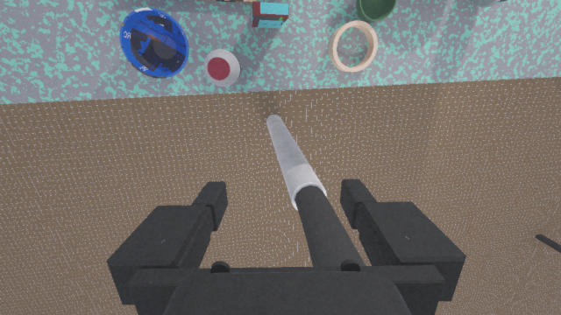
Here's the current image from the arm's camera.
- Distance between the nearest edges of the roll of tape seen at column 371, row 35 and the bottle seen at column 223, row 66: 0.18 m
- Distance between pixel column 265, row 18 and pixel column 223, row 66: 0.11 m
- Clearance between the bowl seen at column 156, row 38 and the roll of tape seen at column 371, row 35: 0.26 m
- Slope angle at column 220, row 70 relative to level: 0 deg
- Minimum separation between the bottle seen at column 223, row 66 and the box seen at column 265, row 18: 0.06 m
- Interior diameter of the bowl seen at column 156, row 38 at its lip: 0.10 m
